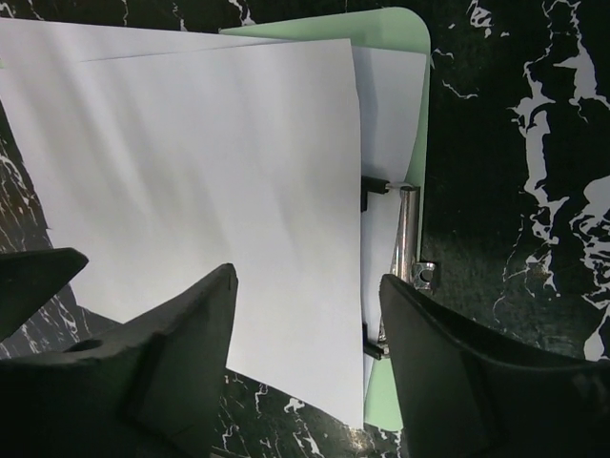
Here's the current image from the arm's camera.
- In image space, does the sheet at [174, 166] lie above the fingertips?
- Yes.
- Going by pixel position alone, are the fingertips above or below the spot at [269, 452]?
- The fingertips appear above the spot at [269, 452] in the picture.
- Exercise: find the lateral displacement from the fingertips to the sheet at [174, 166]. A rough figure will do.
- It comes to 77 millimeters left.
